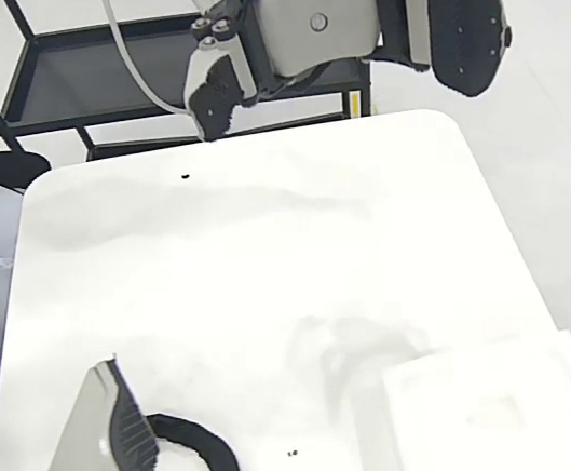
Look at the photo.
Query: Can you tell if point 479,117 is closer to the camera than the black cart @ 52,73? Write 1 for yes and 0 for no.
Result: 0
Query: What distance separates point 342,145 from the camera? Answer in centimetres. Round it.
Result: ~75 centimetres
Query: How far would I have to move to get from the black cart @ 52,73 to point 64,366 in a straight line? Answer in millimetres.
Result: ~932 millimetres
